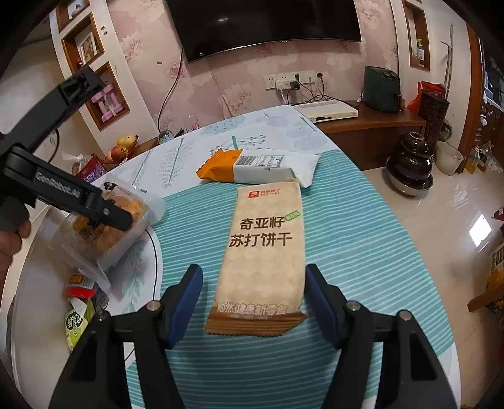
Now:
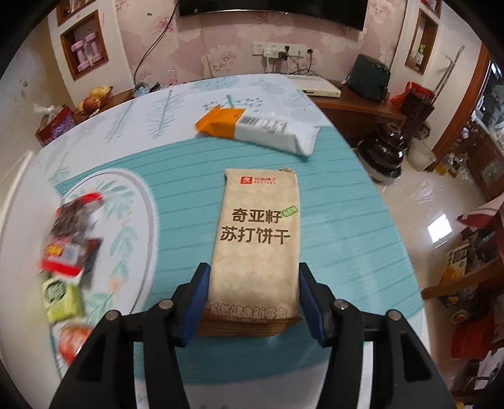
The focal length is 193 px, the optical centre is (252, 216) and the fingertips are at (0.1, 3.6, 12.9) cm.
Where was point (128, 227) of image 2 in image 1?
[138, 272]
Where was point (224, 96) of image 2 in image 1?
[229, 137]
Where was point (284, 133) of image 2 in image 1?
[280, 167]
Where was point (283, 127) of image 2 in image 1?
[278, 161]
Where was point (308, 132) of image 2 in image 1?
[307, 161]
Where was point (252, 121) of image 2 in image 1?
[248, 160]
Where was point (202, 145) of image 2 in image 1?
[205, 191]
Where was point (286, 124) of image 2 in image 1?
[282, 158]
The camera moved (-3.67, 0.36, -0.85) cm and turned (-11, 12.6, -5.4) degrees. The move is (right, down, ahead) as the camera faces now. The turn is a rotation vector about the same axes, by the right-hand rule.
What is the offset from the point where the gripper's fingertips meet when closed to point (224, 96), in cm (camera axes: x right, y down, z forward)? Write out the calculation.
In image 1: (229, 137)
Lens distortion: too large to triangulate
Depth by eye: about 25.2 cm
Right of the camera: about -4.4 cm
Down from the camera: about -18.5 cm
From the fingertips = (right, down, depth) - fingertips = (-4.4, -18.5, 25.2) - (0.1, 3.6, 12.9) = (-4.5, -22.1, 12.3) cm
Is that point where the fingertips would close? no
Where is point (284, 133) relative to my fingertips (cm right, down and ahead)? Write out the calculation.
In image 1: (280, 167)
Lens distortion: small
Corrected for the turn = (280, 167) rotated by (11, -12.6, 5.4) degrees = (244, 127)
Shift in x = 244 - 284 = -40 px
Pixels from centre = 244 - 252 = -8 px
Depth = (focal length * move right - pixels from centre * move ahead) / shift = (193 * (-3.67) - (-8) * (-0.85)) / (-40) = (-708.31 - 6.8) / (-40) = -715.11 / (-40) = 17.9 cm
Right of the camera: about 3.2 cm
Down from the camera: about -8.4 cm
From the fingertips = (right, down, depth) - fingertips = (3.2, -8.4, 17.9) - (0.1, 3.6, 12.9) = (3.1, -12.0, 5.0) cm
Is that point where the fingertips would close? no
